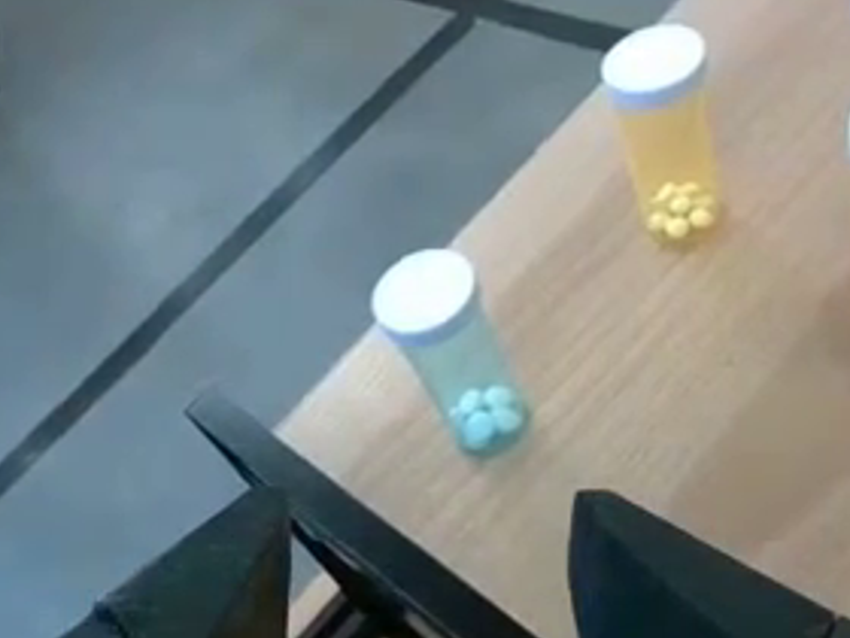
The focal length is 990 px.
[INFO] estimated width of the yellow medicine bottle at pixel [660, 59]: 2.3 centimetres
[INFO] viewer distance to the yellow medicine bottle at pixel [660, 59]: 25.6 centimetres
